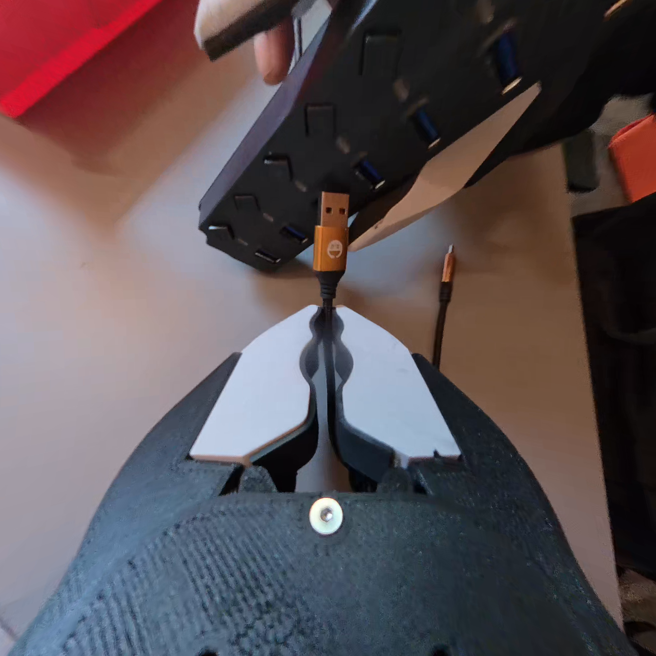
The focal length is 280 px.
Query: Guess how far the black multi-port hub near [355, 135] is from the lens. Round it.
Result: 9 centimetres
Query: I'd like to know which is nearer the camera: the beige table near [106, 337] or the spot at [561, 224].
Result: The beige table near [106, 337]
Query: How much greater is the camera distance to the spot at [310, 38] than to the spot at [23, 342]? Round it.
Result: 6 centimetres
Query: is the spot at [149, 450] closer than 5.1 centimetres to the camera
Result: Nope
